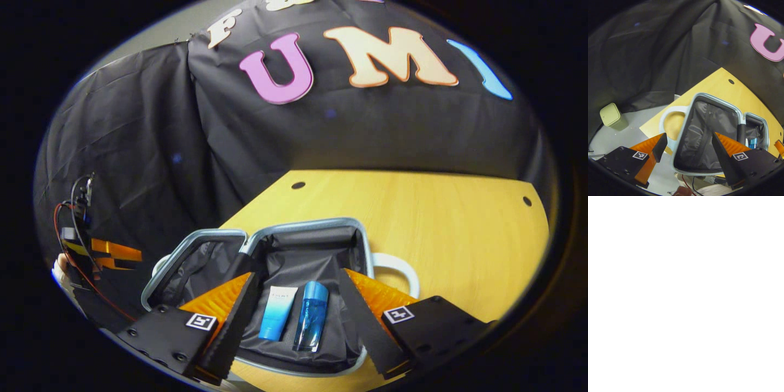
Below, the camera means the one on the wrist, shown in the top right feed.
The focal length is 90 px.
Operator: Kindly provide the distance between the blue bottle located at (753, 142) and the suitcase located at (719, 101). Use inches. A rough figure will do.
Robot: approx 12in
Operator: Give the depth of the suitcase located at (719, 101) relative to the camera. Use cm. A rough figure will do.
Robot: Roughly 31cm from the viewpoint.
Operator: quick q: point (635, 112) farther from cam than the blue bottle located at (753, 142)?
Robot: Yes
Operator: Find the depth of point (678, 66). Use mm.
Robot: Its depth is about 780mm.
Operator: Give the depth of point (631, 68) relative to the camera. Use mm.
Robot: Estimated at 480mm.
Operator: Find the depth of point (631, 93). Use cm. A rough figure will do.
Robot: About 66cm from the camera.
